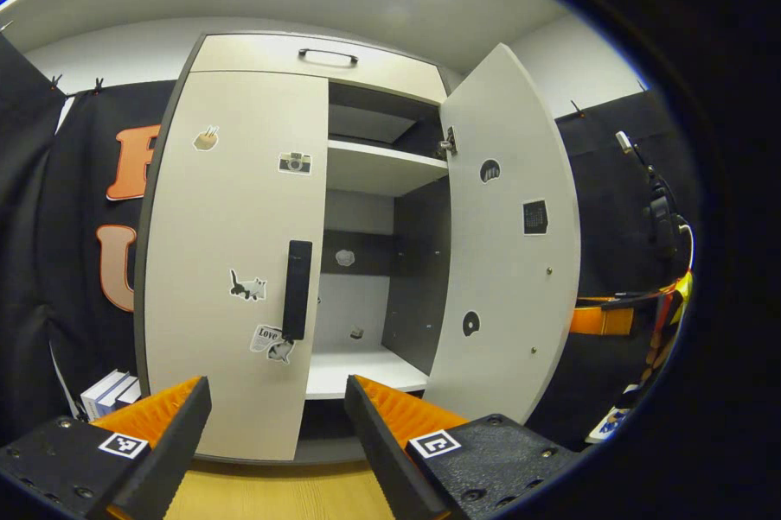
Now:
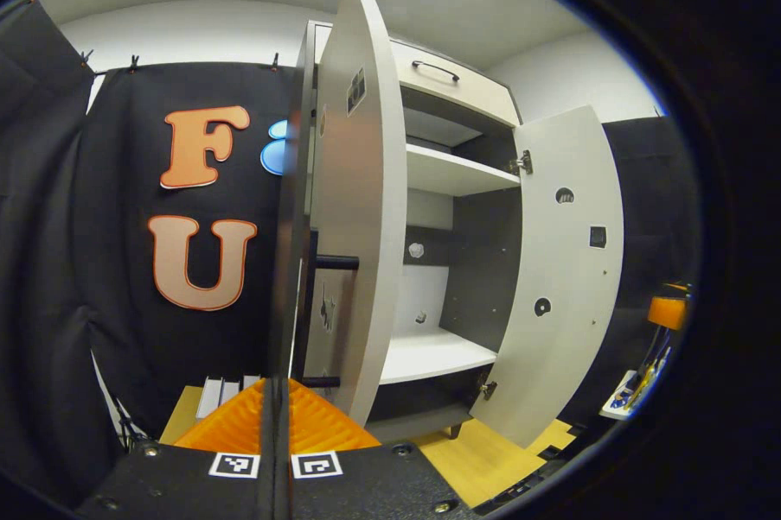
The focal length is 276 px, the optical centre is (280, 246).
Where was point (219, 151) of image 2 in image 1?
hidden
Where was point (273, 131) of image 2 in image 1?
hidden
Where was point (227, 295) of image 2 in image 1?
hidden
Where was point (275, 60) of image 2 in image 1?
hidden
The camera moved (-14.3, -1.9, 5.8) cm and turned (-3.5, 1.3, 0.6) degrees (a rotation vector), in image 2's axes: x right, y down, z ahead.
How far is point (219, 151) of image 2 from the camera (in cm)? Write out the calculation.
Match in image 1: hidden, so can't triangulate
Depth ≈ 43.1 cm
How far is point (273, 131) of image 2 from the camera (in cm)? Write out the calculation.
Match in image 1: hidden, so can't triangulate
Depth ≈ 44.0 cm
